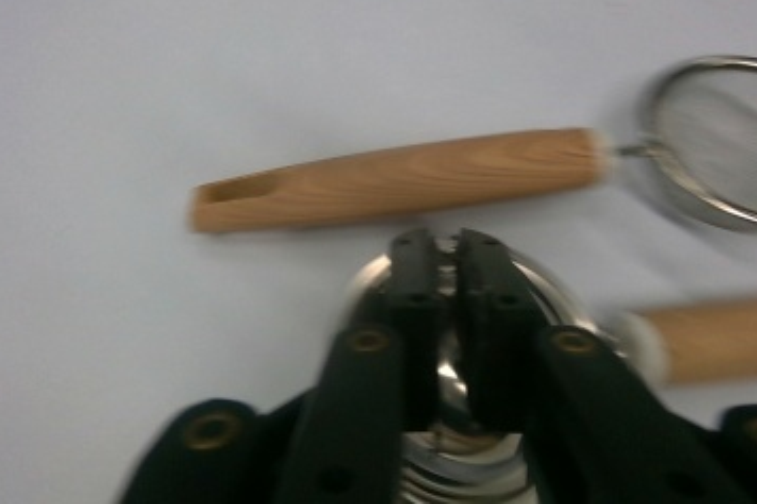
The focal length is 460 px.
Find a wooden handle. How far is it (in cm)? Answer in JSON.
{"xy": [464, 171], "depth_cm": 13.0}
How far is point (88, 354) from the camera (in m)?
0.126
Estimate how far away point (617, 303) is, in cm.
14.5
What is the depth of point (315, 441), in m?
0.053
